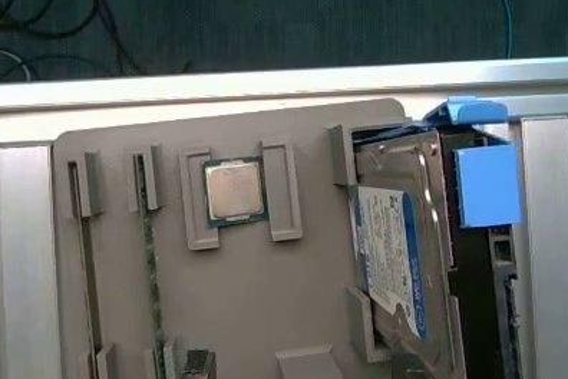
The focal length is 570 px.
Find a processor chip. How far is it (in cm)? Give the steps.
Location: (233, 183)
Opposite edges: (230, 159), (237, 222)
Apparent span = √((237 - 230)² + (222 - 159)²) = 63 px
Real span ≈ 3.6 cm
Distance from the camera = focal length × real span / apparent span = 570 × 3.6 / 63 = 32.6 cm
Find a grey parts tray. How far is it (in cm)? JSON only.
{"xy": [256, 290], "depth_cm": 33.2}
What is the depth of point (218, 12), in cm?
119.2
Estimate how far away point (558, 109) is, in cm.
35.4
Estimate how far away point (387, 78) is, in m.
0.349
